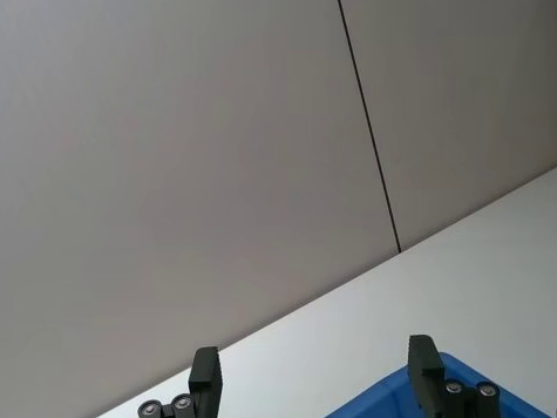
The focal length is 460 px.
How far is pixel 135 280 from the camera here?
0.507 meters

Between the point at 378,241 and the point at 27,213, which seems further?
the point at 378,241

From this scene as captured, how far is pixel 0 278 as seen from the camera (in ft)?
1.477

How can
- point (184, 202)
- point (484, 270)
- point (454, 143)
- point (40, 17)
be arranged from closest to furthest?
point (40, 17) → point (184, 202) → point (484, 270) → point (454, 143)

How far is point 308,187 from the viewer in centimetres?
58.2

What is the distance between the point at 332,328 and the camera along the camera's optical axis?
53.4 centimetres

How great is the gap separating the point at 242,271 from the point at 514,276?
1.040 ft

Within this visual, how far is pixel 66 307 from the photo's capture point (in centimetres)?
48.0

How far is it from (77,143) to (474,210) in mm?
569

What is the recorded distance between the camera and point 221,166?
0.529 meters

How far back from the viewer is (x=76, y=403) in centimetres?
50.0

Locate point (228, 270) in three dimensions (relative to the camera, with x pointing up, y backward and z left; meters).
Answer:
(-0.073, -0.554, 0.060)

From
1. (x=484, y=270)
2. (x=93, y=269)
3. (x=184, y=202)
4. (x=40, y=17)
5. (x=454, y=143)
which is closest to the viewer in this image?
(x=40, y=17)

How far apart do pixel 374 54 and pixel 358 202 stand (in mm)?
193

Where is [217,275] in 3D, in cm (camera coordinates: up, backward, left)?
(-7.8, -54.9, 7.1)

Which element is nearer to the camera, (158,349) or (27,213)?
(27,213)

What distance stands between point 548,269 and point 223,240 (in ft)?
1.231

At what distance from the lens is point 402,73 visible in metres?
0.613

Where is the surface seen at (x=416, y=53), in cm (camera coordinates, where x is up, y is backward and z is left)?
(21.1, -61.7, -18.8)

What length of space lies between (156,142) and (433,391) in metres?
0.407

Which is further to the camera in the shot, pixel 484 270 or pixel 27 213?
pixel 484 270

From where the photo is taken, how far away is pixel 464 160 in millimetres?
687

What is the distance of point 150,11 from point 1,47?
14.2 centimetres
